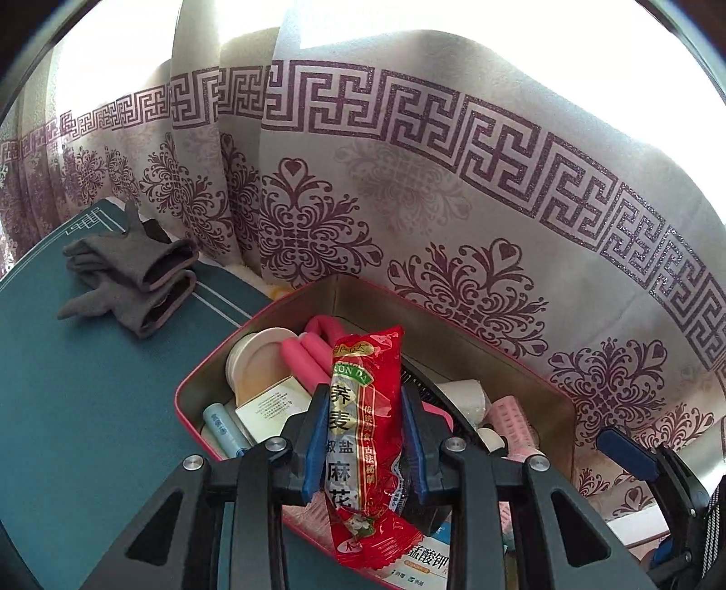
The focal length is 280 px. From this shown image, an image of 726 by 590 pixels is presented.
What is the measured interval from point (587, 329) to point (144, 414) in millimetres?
351

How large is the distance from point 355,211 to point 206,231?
0.163 m

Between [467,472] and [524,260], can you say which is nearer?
[467,472]

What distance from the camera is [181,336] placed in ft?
0.710

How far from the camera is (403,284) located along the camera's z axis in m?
0.219

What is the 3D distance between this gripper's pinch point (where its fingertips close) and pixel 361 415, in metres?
0.028

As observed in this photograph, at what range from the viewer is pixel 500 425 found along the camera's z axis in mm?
194

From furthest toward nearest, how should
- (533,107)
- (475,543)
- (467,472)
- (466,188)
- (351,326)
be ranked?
(351,326)
(466,188)
(533,107)
(467,472)
(475,543)

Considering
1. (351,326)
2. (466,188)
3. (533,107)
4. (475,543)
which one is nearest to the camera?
(475,543)

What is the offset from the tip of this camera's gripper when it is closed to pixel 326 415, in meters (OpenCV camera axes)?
(-0.015, 0.000, -0.033)

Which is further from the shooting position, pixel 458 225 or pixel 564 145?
pixel 458 225

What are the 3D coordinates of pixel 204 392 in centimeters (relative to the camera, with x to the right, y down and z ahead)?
(-10.7, 4.8, 15.8)

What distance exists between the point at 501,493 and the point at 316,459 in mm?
57

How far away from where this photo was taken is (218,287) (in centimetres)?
25.9

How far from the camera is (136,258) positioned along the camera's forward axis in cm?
20.2

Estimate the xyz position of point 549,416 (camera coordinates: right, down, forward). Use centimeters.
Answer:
(15.9, 8.4, 19.5)

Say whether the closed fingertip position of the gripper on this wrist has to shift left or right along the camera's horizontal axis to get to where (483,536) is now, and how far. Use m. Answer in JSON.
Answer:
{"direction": "right", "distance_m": 0.025}

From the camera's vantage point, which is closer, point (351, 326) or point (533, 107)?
point (533, 107)

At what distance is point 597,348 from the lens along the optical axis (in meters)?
0.165

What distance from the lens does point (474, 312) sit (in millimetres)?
199

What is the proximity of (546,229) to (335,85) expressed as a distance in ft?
0.479

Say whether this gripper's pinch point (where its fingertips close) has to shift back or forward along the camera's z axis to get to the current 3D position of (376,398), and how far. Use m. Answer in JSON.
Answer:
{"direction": "back", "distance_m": 0.021}

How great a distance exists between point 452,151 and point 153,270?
0.267m

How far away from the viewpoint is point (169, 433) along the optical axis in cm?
16.1

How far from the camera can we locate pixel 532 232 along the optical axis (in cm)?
13.2

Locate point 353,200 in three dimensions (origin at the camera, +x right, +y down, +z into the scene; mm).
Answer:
(-10, -87, 193)
